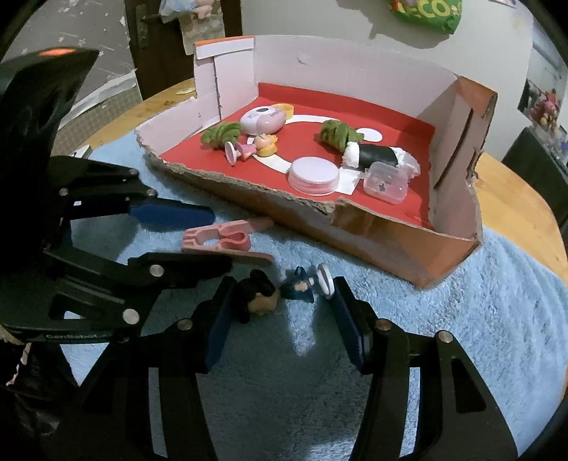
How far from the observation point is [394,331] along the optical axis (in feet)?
0.226

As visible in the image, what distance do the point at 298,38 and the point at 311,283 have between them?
30.0 cm

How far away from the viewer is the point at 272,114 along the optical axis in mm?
207

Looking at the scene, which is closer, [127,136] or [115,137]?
[127,136]

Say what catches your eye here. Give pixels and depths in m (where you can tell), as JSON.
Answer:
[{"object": "fluffy blue towel", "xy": [479, 319]}, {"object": "clear plastic container", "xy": [386, 181]}, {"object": "round pink lid", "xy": [314, 174], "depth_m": 0.157}, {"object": "pink domed case", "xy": [262, 118], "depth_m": 0.203}, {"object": "small dark-haired figurine", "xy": [284, 292], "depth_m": 0.111}, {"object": "black-and-white sushi-roll toy", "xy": [376, 154], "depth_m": 0.168}]

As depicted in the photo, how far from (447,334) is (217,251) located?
5.01 inches

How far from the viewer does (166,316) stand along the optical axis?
0.360 ft

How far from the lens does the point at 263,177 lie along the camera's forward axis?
0.569ft

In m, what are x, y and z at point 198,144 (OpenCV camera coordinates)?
(-0.091, -0.089, 0.215)

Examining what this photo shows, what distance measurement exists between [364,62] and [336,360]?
296mm

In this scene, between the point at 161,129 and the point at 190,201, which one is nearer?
the point at 190,201

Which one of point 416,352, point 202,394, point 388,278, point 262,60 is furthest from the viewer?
point 262,60

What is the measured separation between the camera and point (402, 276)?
117 mm

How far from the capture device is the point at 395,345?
61mm

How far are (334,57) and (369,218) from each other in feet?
0.816

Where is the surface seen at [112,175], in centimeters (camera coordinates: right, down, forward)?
(-11.4, -3.4, 11.1)

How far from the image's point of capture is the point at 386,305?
11.2 centimetres

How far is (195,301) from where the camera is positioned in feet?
0.383
